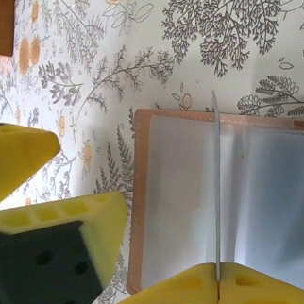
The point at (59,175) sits 34.2 cm from the camera.
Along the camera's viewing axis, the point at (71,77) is 31.3 cm out.
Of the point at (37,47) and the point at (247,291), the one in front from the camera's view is the point at (247,291).
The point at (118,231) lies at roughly 17.6 cm from the camera.
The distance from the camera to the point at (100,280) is 16.3 cm.
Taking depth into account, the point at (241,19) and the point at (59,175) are 23.7 cm apart.
